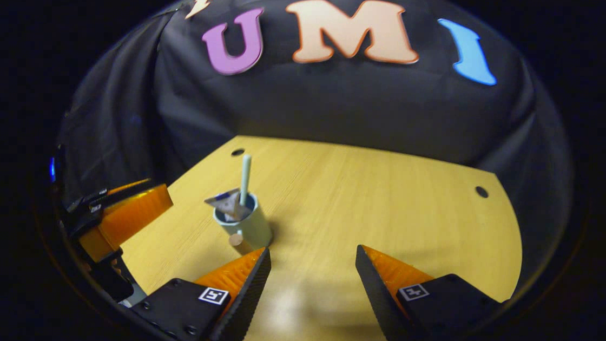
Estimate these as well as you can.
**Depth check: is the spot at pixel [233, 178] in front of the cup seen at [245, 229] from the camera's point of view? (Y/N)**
N

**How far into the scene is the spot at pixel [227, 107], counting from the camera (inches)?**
Approx. 23.2 inches

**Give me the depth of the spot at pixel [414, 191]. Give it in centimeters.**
Approx. 40.5 centimeters

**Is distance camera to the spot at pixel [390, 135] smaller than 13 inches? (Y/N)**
N

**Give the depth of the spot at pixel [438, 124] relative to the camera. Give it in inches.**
Approx. 16.2 inches

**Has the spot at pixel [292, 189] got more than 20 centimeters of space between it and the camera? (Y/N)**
Y

